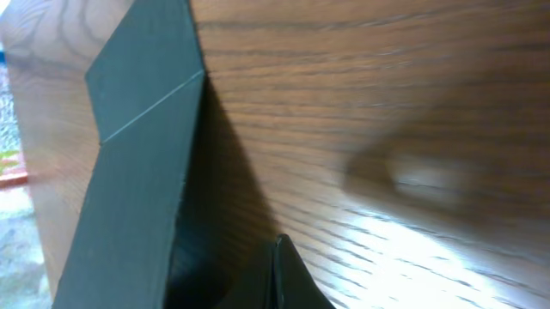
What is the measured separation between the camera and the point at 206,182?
0.18 metres

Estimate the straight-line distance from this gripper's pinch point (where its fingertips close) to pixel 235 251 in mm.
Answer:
80

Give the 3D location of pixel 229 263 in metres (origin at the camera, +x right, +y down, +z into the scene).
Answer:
(-0.027, 0.069, 0.174)

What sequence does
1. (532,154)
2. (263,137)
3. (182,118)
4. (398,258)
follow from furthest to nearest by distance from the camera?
(182,118) → (263,137) → (398,258) → (532,154)

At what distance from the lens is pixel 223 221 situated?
17.1 cm

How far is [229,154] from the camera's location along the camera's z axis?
0.16m

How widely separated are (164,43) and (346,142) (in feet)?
0.46

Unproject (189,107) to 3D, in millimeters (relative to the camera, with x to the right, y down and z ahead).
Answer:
(-48, -26, 160)

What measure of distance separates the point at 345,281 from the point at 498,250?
5.8 cm

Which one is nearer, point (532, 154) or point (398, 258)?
point (532, 154)

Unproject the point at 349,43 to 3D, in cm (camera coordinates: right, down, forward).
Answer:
(2.8, -4.0, 10.2)

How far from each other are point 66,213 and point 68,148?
142 mm

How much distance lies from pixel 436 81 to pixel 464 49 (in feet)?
0.04

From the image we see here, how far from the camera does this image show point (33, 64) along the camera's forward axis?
0.46 metres

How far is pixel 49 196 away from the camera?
0.54 meters

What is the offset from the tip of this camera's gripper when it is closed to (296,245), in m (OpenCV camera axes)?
(0.012, 0.010, 0.040)

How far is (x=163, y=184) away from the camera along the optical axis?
0.500ft

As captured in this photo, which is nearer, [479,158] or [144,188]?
[479,158]

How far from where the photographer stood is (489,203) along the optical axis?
0.269ft

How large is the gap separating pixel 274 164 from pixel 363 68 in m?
0.06

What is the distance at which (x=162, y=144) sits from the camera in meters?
0.17

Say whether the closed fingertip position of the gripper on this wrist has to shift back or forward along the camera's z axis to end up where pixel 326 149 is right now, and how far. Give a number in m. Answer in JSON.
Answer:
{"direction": "forward", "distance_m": 0.021}

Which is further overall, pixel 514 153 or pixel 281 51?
pixel 281 51

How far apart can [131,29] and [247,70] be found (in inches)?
5.14

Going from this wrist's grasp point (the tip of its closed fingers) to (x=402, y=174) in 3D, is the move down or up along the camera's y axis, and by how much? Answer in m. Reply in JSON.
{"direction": "up", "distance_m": 0.027}

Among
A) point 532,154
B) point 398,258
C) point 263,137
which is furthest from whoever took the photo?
point 263,137

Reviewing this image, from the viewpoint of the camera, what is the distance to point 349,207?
11.3cm
